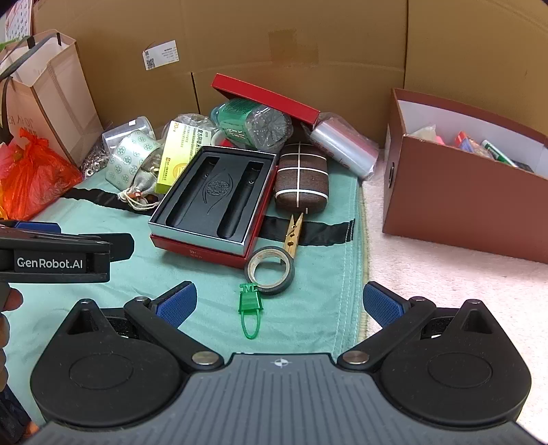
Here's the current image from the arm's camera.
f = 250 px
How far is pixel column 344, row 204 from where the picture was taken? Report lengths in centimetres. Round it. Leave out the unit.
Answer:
29
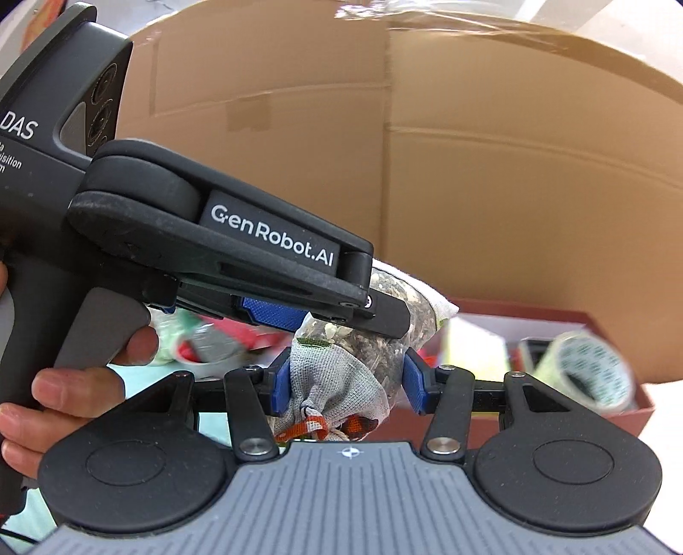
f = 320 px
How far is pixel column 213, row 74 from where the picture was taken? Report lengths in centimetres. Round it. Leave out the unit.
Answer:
33
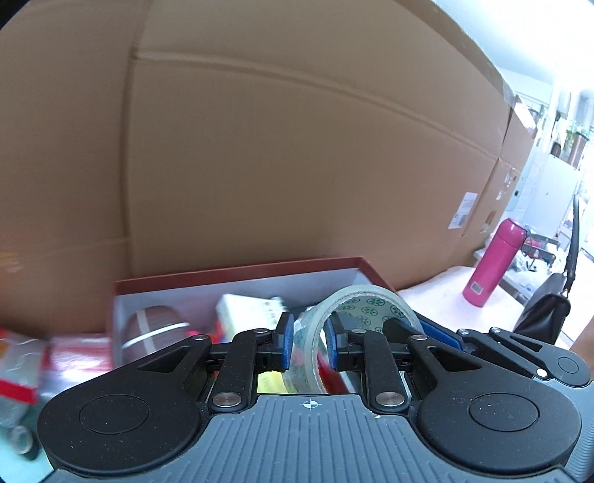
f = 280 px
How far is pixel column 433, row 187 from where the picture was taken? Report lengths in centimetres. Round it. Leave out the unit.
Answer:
41
